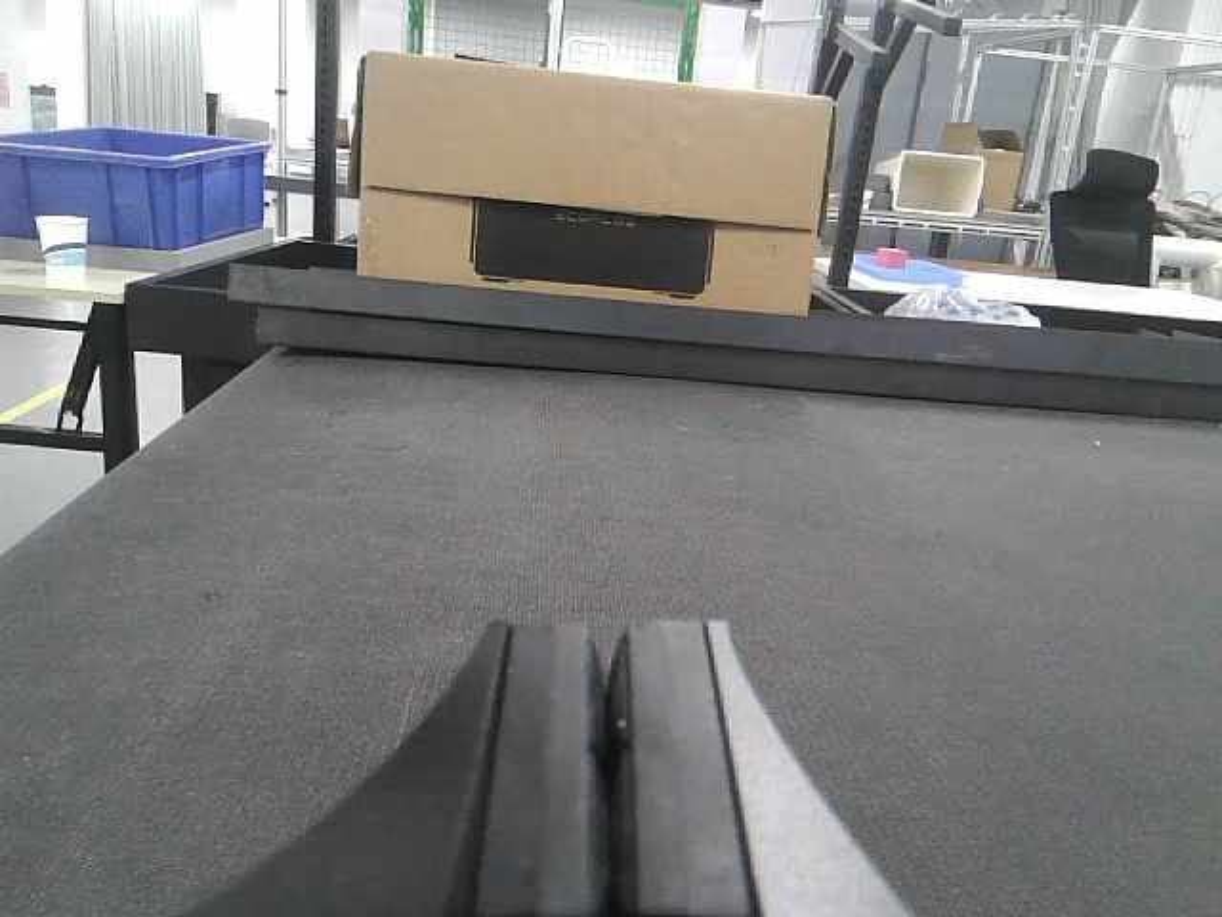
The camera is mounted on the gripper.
For the cardboard box at (583, 182), the width is twenty-one centimetres.
The real-world distance between the paper cup at (62, 239) and the belt at (802, 516) is approximately one hundred eighteen centimetres.
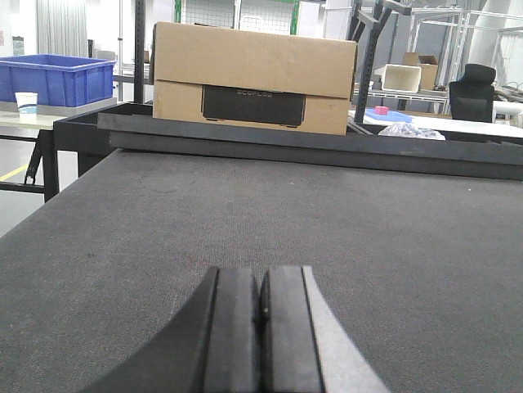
The real-world distance between the blue bin at (56, 79) and the cardboard box at (249, 75) is approximately eighty-four centimetres.
